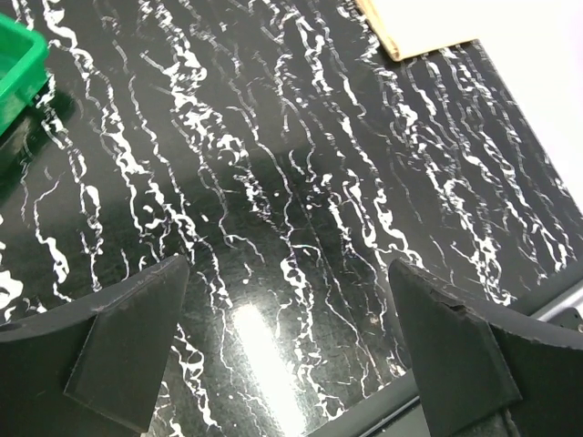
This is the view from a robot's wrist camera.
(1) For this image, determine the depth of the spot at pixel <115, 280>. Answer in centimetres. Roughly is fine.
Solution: 40
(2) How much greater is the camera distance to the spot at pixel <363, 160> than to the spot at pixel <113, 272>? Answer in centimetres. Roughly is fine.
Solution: 14
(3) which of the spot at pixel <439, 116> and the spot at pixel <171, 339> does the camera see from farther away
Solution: spot at pixel <439, 116>
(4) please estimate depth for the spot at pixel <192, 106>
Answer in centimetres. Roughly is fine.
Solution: 49
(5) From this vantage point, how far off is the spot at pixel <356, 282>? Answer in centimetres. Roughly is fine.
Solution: 49
